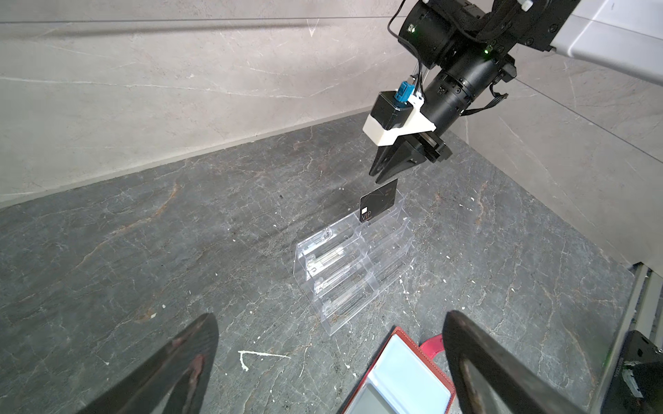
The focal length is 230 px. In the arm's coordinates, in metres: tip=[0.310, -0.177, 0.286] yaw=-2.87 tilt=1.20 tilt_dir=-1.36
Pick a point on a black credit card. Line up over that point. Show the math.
Black credit card: at (378, 201)
Spot straight below the gripper: (296, 391)
Error right in the picture ≈ 0.110 m
Error up in the picture ≈ 0.222 m
Picture right, in the arm's axes = (cos(yaw), sin(yaw)) = (cos(-2.87), sin(-2.87)) = (-0.963, -0.268)
Picture up, in the arm's axes = (-sin(yaw), cos(yaw)) = (0.268, -0.963)
Move = error right × picture right + error up × picture up = 0.110 × (-0.963, -0.268) + 0.222 × (0.268, -0.963) = (-0.046, -0.243) m
Target = tip + move = (0.310, -0.177) + (-0.046, -0.243) = (0.264, -0.420) m
Distance to move = √((-0.046)² + (-0.243)²) = 0.247 m
Lined up already (within 0.02 m)? 0.247 ≥ 0.02, so no
